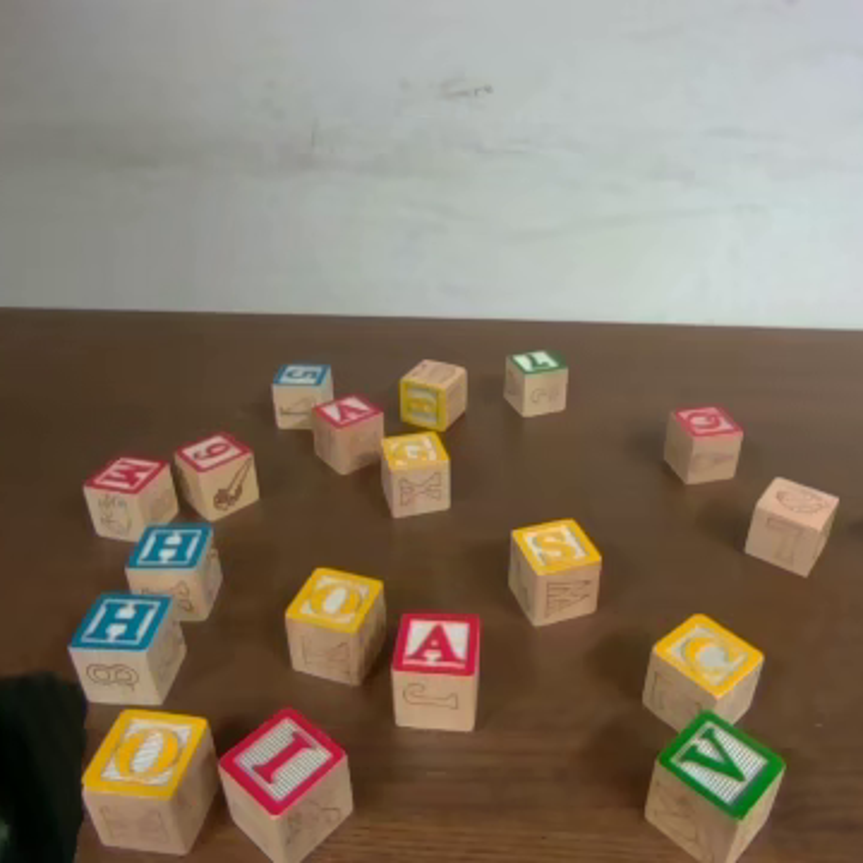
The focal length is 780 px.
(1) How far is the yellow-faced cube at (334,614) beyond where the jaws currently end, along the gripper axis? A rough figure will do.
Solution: About 17 centimeters, forward only.
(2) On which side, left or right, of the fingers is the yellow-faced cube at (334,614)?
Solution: Left, as far as I can tell.
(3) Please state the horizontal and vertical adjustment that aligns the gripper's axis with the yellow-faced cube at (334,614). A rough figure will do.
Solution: Shift 5 centimeters to the left and 12 centimeters down.
